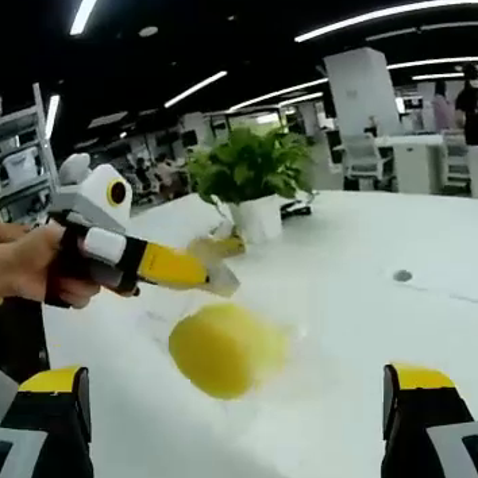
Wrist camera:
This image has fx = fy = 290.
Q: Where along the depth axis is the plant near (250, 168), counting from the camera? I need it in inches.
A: 28.7 inches
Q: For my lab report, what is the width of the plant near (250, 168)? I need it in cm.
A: 19.1 centimeters
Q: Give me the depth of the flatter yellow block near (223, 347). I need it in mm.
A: 191 millimeters
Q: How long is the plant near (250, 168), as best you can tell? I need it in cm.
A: 34.8 centimeters
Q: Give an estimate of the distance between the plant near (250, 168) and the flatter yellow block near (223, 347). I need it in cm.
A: 60.6 centimeters
